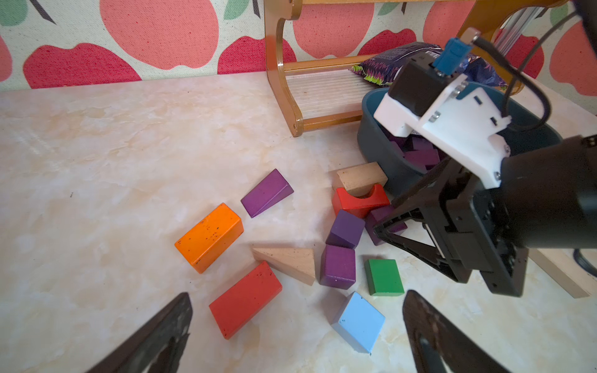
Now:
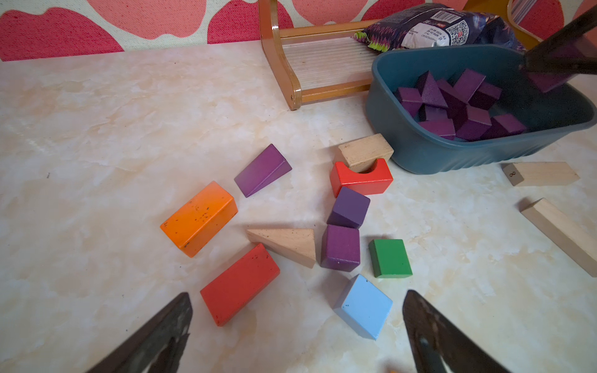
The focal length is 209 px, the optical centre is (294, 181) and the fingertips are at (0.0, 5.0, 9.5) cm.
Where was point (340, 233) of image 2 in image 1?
[338, 253]
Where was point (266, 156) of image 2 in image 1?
[271, 180]
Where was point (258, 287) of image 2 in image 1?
[262, 302]
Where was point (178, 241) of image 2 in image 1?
[190, 258]
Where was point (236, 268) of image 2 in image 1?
[242, 284]
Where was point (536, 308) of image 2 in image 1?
[521, 328]
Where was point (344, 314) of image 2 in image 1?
[341, 329]
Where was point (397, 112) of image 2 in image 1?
[383, 144]
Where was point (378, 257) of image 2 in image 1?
[372, 276]
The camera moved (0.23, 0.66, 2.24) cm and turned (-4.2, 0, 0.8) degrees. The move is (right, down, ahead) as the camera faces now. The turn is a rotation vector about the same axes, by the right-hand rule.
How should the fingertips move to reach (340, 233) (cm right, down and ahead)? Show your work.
In image 1: (338, 253)
Lens distortion: small
Corrected for the turn = (338, 253) rotated by (4.2, 0, -0.8) degrees = (338, 236)
Disparity in y = 236 - 233 = 3 px, too small to triangulate
Depth: about 18.4 cm
Right of the camera: about 4.1 cm
Down from the camera: about 4.3 cm
From the fingertips = (right, down, depth) - fingertips = (4.1, 4.3, 18.4) - (0.0, 5.0, 9.5) = (4.1, -0.7, 8.9) cm
Would closing now pinch that exact spot? no
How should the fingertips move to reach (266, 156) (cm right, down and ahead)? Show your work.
In image 1: (271, 180)
Lens distortion: small
Corrected for the turn = (271, 180) rotated by (4.2, 0, -0.8) degrees = (271, 165)
Disparity in y = 165 - 156 = 9 px, too small to triangulate
Depth: about 23.6 cm
Right of the camera = (x - centre x) * depth / focal length = (266 - 294) * 23.6 / 209 = -3.2 cm
Down from the camera = (y - centre y) * depth / focal length = (156 - 181) * 23.6 / 209 = -2.8 cm
From the fingertips = (right, down, depth) - fingertips = (-3.2, -2.8, 23.6) - (0.0, 5.0, 9.5) = (-3.2, -7.8, 14.1) cm
Would closing now pinch that exact spot? no
